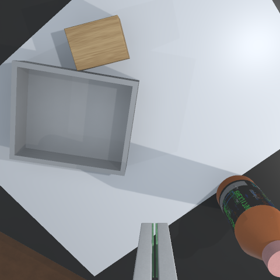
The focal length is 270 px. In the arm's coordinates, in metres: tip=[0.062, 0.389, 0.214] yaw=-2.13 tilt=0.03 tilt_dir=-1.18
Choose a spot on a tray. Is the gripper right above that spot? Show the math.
Tray: at (71, 117)
Going straight down, the gripper lands at: (150, 131)
Offset right in the picture ≈ -0.099 m
Offset up in the picture ≈ 0.019 m
Picture right, in the arm's axes = (cos(yaw), sin(yaw)) = (cos(-2.13), sin(-2.13)) = (-0.531, -0.848)
Picture up, in the arm's axes = (-sin(yaw), cos(yaw)) = (0.848, -0.531)
Move = offset right × picture right + offset up × picture up = -0.099 × (-0.531, -0.848) + 0.019 × (0.848, -0.531) = (0.069, 0.074) m
Target = tip + move = (0.062, 0.389) + (0.069, 0.074) = (0.131, 0.463) m
Distance to move = √(0.069² + 0.074²) = 0.101 m
Lined up (within 0.02 m)? 0.101 ≥ 0.02, so no
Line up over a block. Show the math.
Block: at (97, 43)
Going straight down, the gripper lands at: (150, 131)
Offset right in the picture ≈ -0.057 m
Offset up in the picture ≈ 0.104 m
Picture right, in the arm's axes = (cos(yaw), sin(yaw)) = (cos(-2.13), sin(-2.13)) = (-0.531, -0.848)
Picture up, in the arm's axes = (-sin(yaw), cos(yaw)) = (0.848, -0.531)
Move = offset right × picture right + offset up × picture up = -0.057 × (-0.531, -0.848) + 0.104 × (0.848, -0.531) = (0.118, -0.007) m
Target = tip + move = (0.062, 0.389) + (0.118, -0.007) = (0.180, 0.382) m
Distance to move = √(0.118² + (-0.007)²) = 0.118 m
Lined up to begin with (within 0.02 m)? 0.118 ≥ 0.02, so no
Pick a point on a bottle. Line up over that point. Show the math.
Bottle: at (258, 225)
Going straight down, the gripper lands at: (150, 131)
Offset right in the picture ≈ 0.105 m
Offset up in the picture ≈ -0.072 m
Picture right, in the arm's axes = (cos(yaw), sin(yaw)) = (cos(-2.13), sin(-2.13)) = (-0.531, -0.848)
Picture up, in the arm's axes = (-sin(yaw), cos(yaw)) = (0.848, -0.531)
Move = offset right × picture right + offset up × picture up = 0.105 × (-0.531, -0.848) + (-0.072) × (0.848, -0.531) = (-0.117, -0.051) m
Target = tip + move = (0.062, 0.389) + (-0.117, -0.051) = (-0.055, 0.338) m
Distance to move = √((-0.117)² + (-0.051)²) = 0.128 m
Lined up to begin with (within 0.02 m)? 0.128 ≥ 0.02, so no
